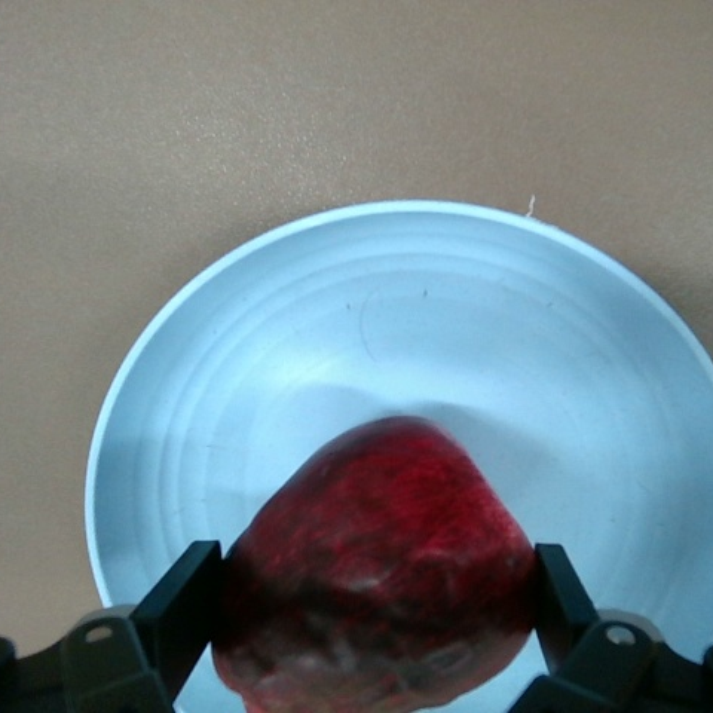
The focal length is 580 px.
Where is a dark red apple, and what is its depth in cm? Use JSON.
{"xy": [381, 594], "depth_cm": 12.2}
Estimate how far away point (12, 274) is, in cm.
18.5
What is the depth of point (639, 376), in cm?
17.2
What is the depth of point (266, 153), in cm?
17.5
